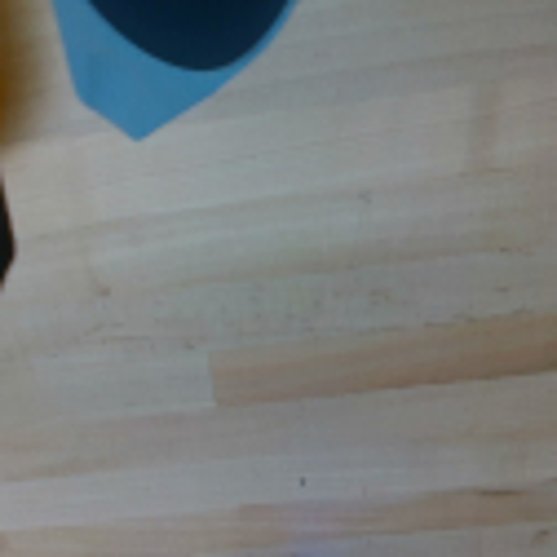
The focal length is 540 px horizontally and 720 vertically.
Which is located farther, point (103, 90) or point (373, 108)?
point (373, 108)

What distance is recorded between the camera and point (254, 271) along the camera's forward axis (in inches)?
11.99

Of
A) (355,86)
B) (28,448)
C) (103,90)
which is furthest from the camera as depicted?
(28,448)

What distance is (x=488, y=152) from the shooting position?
0.896 ft

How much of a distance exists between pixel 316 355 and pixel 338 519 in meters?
0.113

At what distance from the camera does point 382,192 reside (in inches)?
11.15

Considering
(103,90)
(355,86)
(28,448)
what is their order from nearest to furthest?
(103,90) < (355,86) < (28,448)

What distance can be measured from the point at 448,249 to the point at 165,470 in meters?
0.214

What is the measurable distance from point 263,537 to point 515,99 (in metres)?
0.274

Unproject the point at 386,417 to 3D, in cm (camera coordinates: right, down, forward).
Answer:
(6.9, 6.6, 34.8)

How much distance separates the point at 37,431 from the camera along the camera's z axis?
0.358 metres

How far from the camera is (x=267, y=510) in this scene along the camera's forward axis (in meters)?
0.386

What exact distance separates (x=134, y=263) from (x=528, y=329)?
22.6 cm

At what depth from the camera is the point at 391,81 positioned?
0.851 ft

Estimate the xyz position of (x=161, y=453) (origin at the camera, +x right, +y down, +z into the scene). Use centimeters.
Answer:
(-7.8, 8.7, 36.3)

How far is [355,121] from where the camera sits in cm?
26.8

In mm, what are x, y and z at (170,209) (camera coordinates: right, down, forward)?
(-58, -27, 290)

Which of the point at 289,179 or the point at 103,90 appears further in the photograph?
the point at 289,179

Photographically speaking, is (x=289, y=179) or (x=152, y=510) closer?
(x=289, y=179)

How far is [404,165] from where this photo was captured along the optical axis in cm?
27.7

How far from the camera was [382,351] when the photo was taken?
0.326 metres

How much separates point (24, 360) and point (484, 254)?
27.2 cm

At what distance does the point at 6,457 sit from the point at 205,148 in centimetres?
22.1
